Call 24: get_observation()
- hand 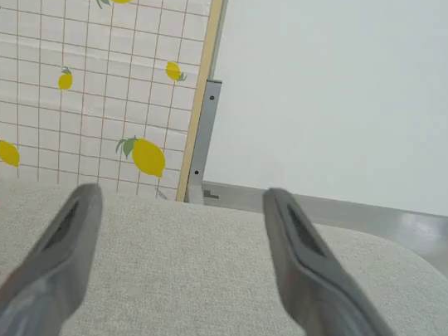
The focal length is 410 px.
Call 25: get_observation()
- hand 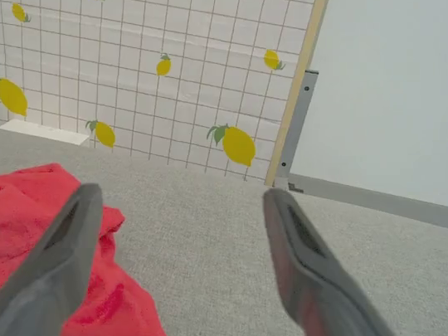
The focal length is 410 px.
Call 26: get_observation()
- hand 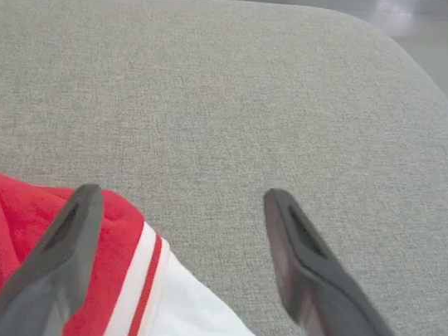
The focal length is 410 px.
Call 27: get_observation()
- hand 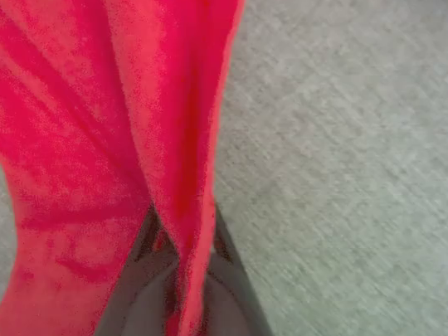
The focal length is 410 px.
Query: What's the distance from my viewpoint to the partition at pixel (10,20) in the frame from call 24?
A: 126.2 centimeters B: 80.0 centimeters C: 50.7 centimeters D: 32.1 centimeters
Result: B
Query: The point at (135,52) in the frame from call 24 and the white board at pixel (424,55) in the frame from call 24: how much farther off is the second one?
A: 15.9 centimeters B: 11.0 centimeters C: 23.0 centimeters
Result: C
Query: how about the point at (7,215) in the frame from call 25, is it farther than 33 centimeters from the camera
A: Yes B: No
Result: B
